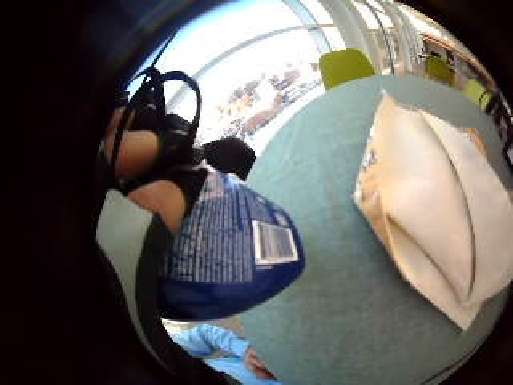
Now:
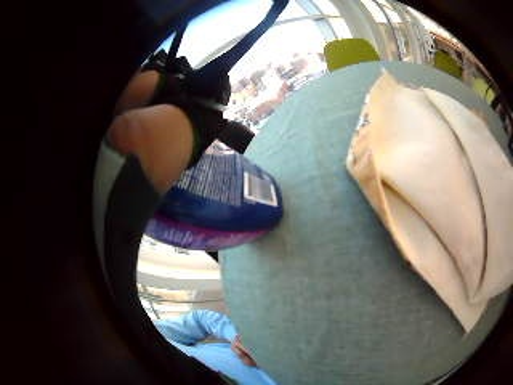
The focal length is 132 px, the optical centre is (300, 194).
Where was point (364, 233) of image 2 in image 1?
[371, 259]
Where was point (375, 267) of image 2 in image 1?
[381, 285]
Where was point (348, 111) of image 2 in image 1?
[352, 139]
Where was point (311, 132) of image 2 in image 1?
[317, 160]
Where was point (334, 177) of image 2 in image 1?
[343, 208]
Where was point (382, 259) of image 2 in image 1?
[387, 278]
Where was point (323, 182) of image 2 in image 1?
[333, 213]
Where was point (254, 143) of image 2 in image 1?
[256, 167]
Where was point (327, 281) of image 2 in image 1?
[341, 300]
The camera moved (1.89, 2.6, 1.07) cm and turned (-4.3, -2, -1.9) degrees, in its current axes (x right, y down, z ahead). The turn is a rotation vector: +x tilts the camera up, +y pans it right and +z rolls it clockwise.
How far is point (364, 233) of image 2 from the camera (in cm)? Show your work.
In image 1: (371, 259)
Lens distortion: too large to triangulate
Estimated depth ≈ 10.2 cm
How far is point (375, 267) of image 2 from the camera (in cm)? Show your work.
In image 1: (381, 285)
Lens distortion: too large to triangulate
Estimated depth ≈ 8.6 cm
